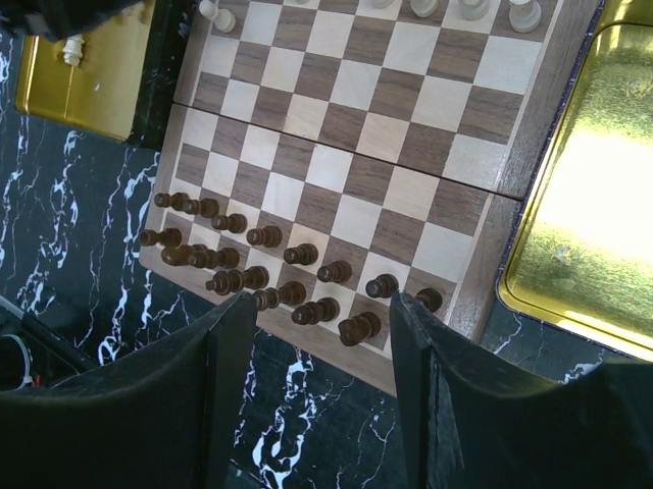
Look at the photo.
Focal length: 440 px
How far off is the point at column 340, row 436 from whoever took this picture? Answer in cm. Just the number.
33.3
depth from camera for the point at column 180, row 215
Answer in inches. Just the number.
14.6
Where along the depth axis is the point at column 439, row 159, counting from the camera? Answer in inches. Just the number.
10.6
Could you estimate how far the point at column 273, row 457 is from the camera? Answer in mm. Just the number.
362
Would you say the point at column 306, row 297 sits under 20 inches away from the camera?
yes
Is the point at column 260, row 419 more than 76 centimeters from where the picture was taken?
no
